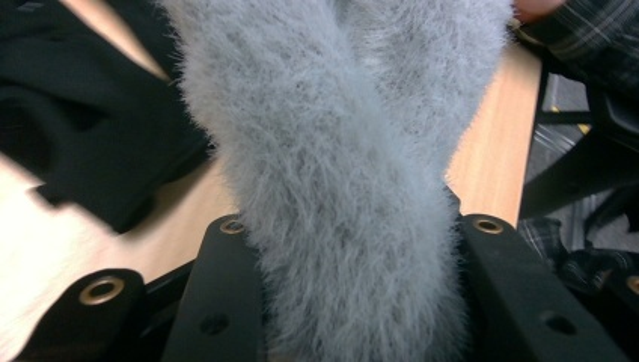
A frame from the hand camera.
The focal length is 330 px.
Q: Depth reading at pixel (516,169)? A rough figure will do. Spell it out.
A: twenty-eight centimetres
Q: Range to pixel (112,77)? A rough figure will do. Spell it out.
A: twenty centimetres
Q: Give me the range from the camera to pixel (538,196). A rough figure will do. Spell it out.
A: forty-five centimetres
Q: From where the camera is, is pixel (202,159) the more distant one compared to pixel (597,186)?
A: no
Q: please estimate depth for pixel (612,76)
A rough figure will do. Spell it out.
A: thirty centimetres
Q: How far away does pixel (98,171) sit from the point where this was shot? A rough figure will do. Spell it out.
A: eighteen centimetres
Q: Tell me how far it is between pixel (612,76) and pixel (597,186). A rough figure will do. Spell it out.
A: fifteen centimetres
Q: How far from pixel (202,159) is pixel (538,196)? A rough figure will do. Spell it out.
A: forty-five centimetres
